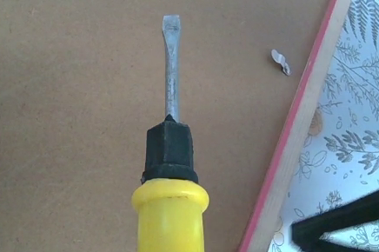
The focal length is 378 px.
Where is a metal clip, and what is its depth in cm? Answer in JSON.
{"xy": [281, 61], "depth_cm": 26.5}
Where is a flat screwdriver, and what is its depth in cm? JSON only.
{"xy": [169, 248], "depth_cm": 8.2}
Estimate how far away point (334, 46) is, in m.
0.302
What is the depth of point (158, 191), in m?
0.087
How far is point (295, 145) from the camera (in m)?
0.259
